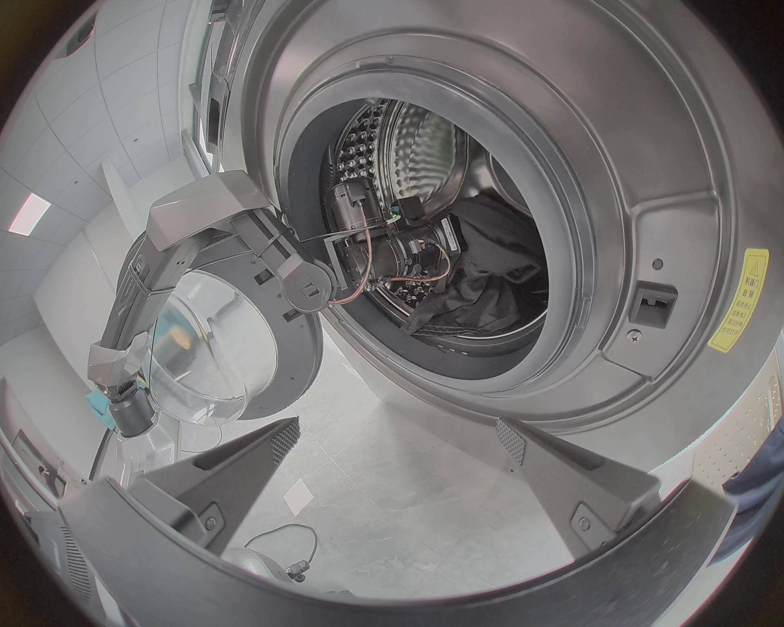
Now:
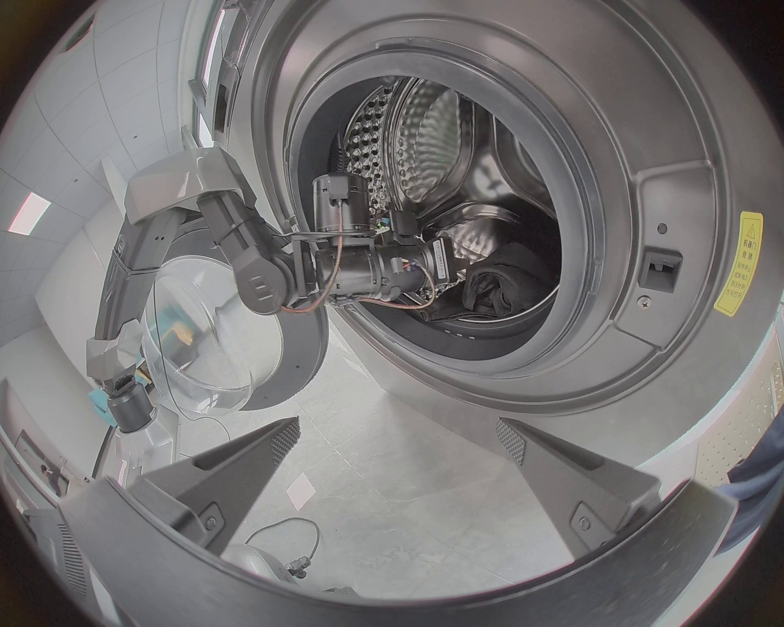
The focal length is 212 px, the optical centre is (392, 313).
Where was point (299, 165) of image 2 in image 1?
[289, 183]
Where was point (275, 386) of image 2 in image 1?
[270, 397]
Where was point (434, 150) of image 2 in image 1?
[430, 160]
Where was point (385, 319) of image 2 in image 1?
[377, 333]
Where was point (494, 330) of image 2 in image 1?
[486, 348]
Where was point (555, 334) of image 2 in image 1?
[543, 360]
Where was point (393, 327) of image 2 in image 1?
[385, 342]
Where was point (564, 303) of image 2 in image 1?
[552, 331]
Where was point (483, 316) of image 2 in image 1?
[475, 333]
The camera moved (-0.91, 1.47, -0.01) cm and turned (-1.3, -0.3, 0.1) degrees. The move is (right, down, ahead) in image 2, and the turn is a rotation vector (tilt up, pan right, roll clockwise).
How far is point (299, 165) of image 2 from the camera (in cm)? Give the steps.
In image 1: (289, 183)
Lens distortion: too large to triangulate
Depth ≈ 18.4 cm
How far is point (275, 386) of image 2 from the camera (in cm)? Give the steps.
In image 1: (270, 397)
Lens distortion: too large to triangulate
Depth ≈ 40.6 cm
